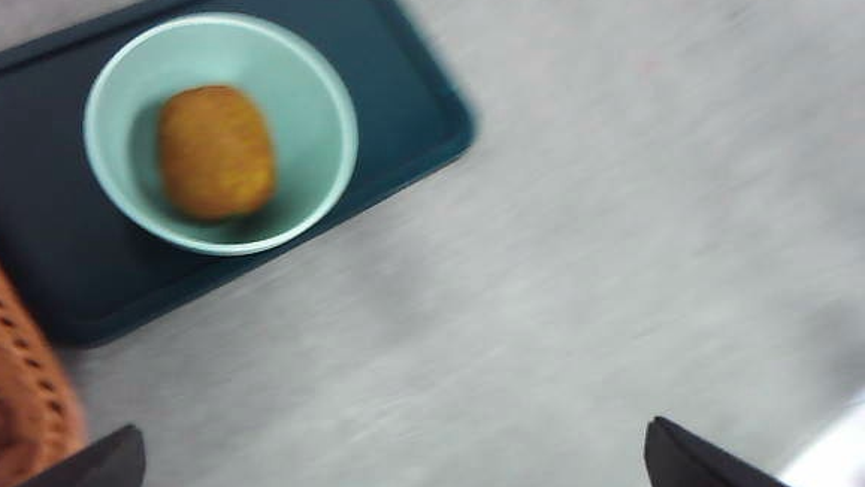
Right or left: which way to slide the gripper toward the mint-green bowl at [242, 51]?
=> left
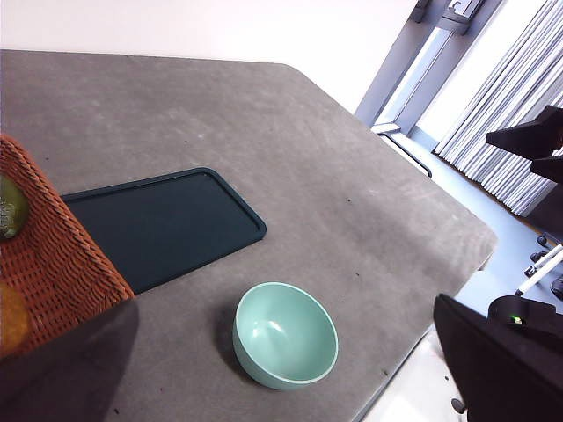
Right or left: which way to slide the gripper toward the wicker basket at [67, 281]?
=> left
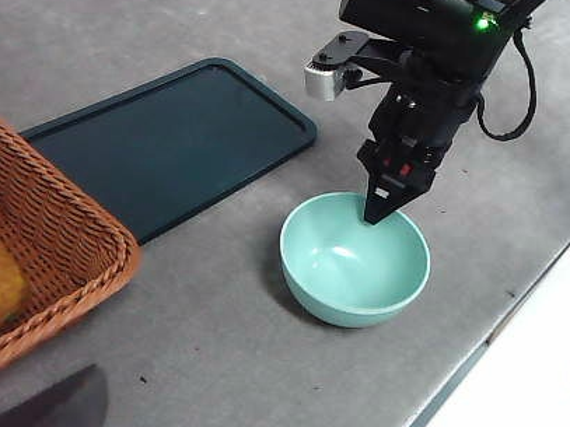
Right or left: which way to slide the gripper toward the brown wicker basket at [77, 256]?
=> left
